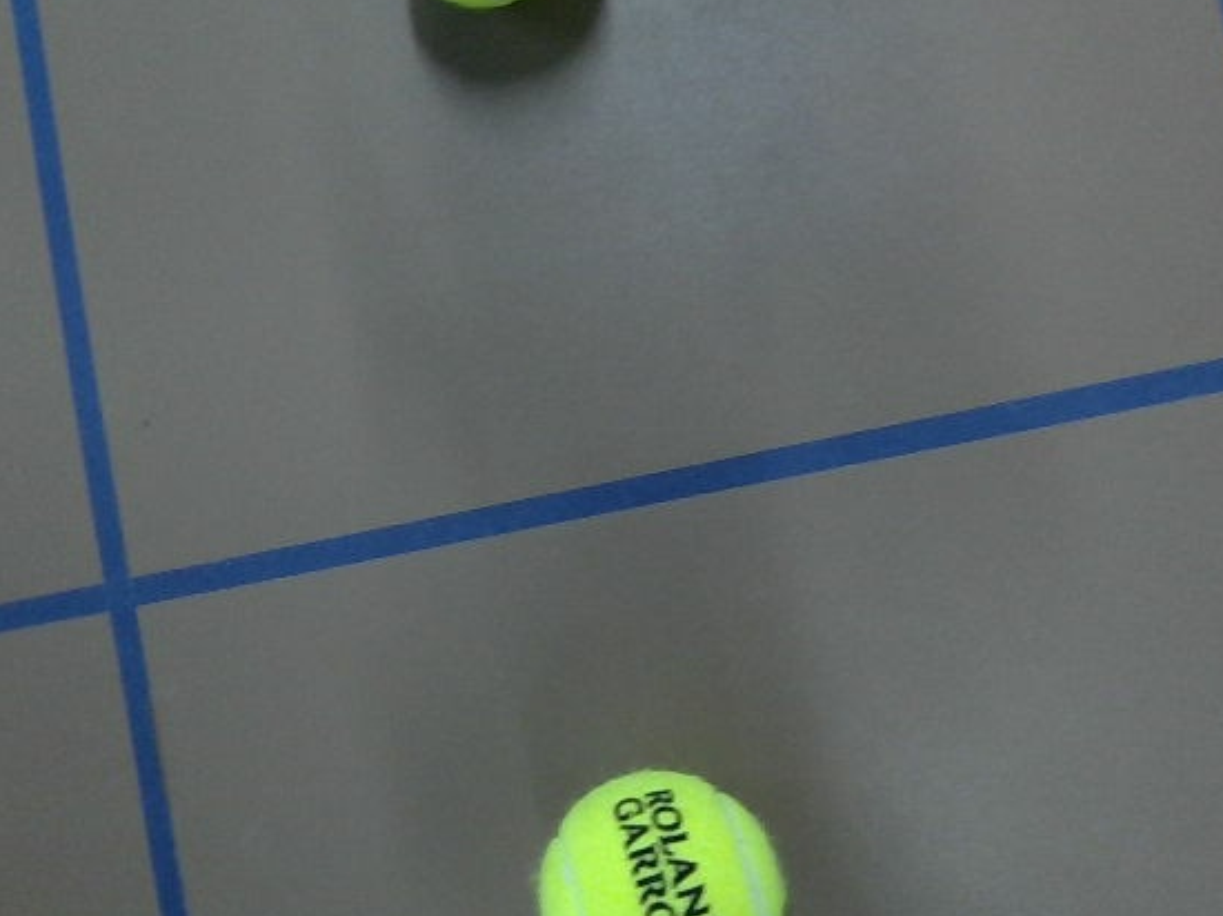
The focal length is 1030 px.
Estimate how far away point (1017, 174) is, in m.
0.331
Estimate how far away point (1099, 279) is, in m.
0.327
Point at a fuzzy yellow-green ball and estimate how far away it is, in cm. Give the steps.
Pixel: (659, 883)
Endpoints: (539, 882), (781, 882)
Size in the image = 781 - 539 = 242 px
Actual size ≈ 6.8 cm
Depth = focal length × actual size / size in the image = 1030 × 6.8 / 242 = 28.9 cm
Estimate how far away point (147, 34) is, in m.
0.371
